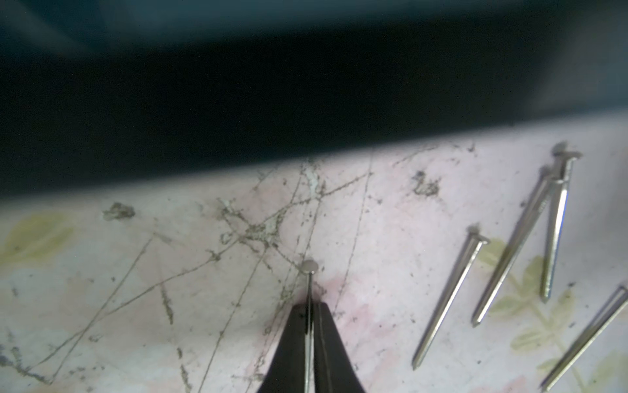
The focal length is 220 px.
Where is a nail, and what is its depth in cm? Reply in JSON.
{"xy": [566, 157], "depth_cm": 9.0}
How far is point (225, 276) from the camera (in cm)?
8.7
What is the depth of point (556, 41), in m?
0.077
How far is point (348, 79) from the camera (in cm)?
7.2
